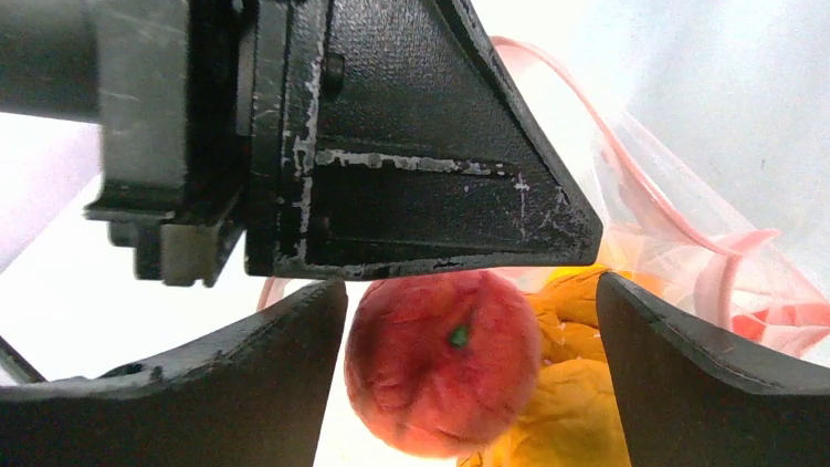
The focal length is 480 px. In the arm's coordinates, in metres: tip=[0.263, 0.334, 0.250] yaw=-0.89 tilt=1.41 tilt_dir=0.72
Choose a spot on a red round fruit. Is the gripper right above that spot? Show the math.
Red round fruit: at (442, 361)
Spot straight below the gripper: (470, 283)
Offset right in the image: about -0.007 m
Offset up in the image: about -0.024 m
Image right, in the arm's axes = (cos(yaw), sin(yaw)) = (cos(-0.89), sin(-0.89)) = (0.629, -0.777)
Image up, in the arm's axes = (-sin(yaw), cos(yaw)) = (0.777, 0.629)
Move = offset right * image right + offset up * image up = -0.007 * (0.629, -0.777) + (-0.024) * (0.777, 0.629) = (-0.023, -0.010) m
New position = tip + move = (0.263, 0.334) + (-0.023, -0.010) = (0.240, 0.324) m
Distance to move = sqrt((-0.023)^2 + (-0.010)^2) = 0.025 m
Lined up (within 0.02 m)? 0.025 >= 0.02, so no
